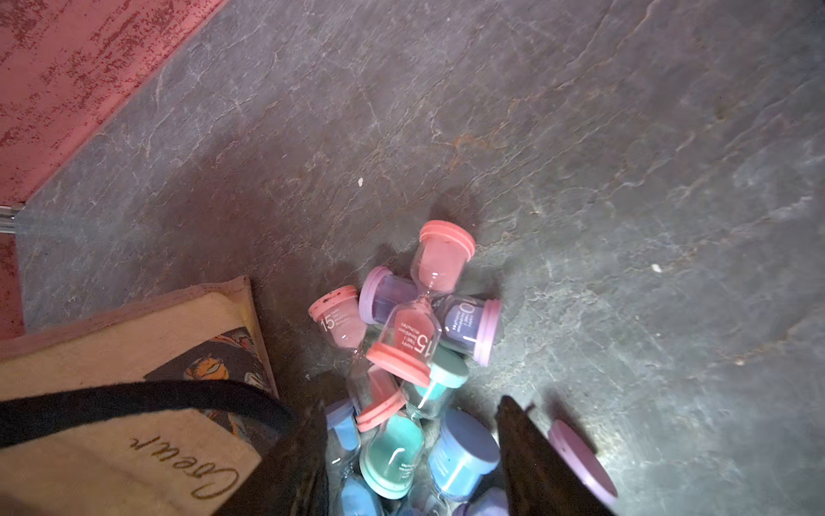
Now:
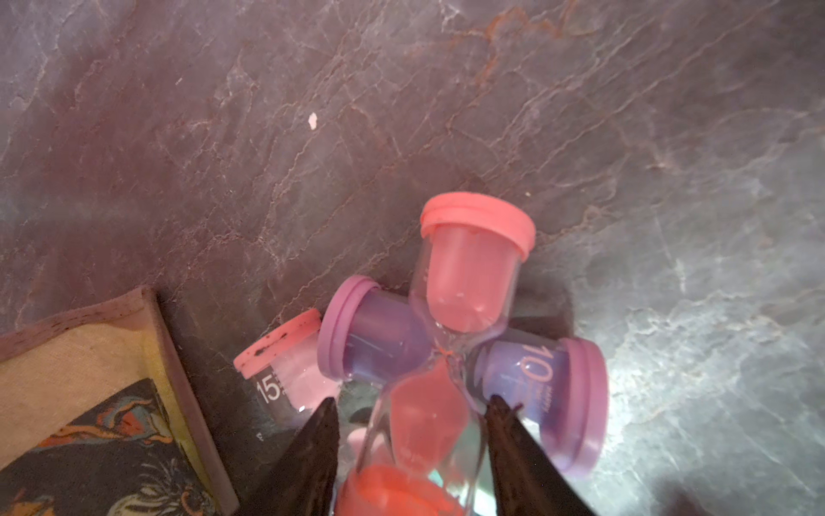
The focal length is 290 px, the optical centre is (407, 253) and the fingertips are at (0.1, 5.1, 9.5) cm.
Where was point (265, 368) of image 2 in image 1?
[327, 310]
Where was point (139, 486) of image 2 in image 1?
[254, 371]
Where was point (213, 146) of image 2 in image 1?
[300, 193]
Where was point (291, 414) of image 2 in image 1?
[338, 339]
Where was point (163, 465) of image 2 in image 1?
[262, 369]
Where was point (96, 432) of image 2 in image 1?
[233, 342]
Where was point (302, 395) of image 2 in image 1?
[346, 329]
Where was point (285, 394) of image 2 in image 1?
[337, 325]
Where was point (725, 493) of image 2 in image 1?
[579, 394]
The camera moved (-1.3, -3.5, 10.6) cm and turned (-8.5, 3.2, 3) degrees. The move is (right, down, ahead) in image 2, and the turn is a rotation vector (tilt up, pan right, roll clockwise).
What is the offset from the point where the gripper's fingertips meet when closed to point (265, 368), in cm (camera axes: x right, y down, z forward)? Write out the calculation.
Same point in image 1: (327, 310)
Lens distortion: small
Corrected for the turn = (327, 310) rotated by (8.5, -3.2, -3) degrees = (313, 271)
Shift in y = 271 − 368 = -97 px
Pixels from centre = 271 − 253 = 18 px
Depth = (focal length × move down − pixels from centre × move ahead) / shift = (290 × (-3.5) − 18 × 10.6) / (-97) = (-1015 − 190.8) / (-97) = -1205.8 / (-97) = 12.4 cm
Right of the camera ≈ -6.1 cm
Down from the camera ≈ 4.6 cm
Offset = (right, down, depth) − fingertips = (-6.1, 4.6, 12.4) − (0.1, 5.1, 9.5) = (-6.2, -0.5, 2.9) cm
If I closed now, would that point be between the fingertips? no
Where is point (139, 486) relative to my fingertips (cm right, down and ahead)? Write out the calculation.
Same point in image 1: (254, 371)
Lens distortion: small
Corrected for the turn = (254, 371) rotated by (8.5, -3.2, -3) degrees = (246, 334)
Shift in y = 334 − 486 = -152 px
Pixels from centre = 334 − 253 = 81 px
Depth = (focal length × move down − pixels from centre × move ahead) / shift = (290 × (-3.5) − 81 × 10.6) / (-152) = (-1015 − 858.6) / (-152) = -1873.6 / (-152) = 12.3 cm
Right of the camera ≈ -11.4 cm
Down from the camera ≈ 9.2 cm
Offset = (right, down, depth) − fingertips = (-11.4, 9.2, 12.3) − (0.1, 5.1, 9.5) = (-11.5, 4.1, 2.8) cm
If I closed now, would that point be between the fingertips? no
